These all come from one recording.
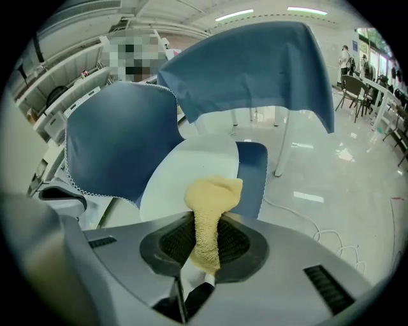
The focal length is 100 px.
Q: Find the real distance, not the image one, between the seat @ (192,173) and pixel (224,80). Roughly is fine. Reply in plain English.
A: roughly 357 mm
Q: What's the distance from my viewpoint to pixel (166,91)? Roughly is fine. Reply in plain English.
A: 314 mm, roughly.
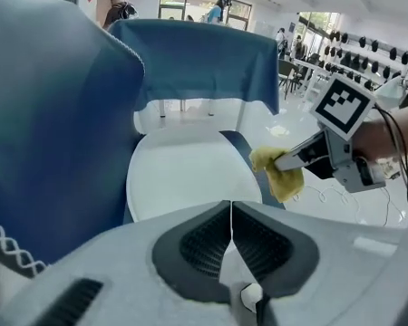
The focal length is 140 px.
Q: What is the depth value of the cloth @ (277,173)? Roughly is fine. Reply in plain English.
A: 242 mm or so.
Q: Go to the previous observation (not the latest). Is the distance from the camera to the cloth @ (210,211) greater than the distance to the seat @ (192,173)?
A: no
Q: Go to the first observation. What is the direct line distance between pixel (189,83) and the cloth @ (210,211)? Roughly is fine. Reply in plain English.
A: About 483 mm.
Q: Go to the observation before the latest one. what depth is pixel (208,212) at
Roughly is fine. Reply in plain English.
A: Depth: 91 mm.
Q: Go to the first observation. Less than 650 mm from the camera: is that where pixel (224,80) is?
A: yes
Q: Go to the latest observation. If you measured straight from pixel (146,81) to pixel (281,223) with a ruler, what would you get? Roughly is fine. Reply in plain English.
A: I'd say 559 mm.
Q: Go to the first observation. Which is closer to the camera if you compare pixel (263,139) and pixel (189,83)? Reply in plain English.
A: Pixel (189,83) sits closer.
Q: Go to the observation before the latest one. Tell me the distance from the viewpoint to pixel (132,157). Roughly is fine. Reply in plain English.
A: 298 mm from the camera.
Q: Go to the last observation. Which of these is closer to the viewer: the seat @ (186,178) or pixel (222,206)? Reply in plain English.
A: pixel (222,206)
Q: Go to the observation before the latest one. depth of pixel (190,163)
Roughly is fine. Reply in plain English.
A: Around 313 mm.
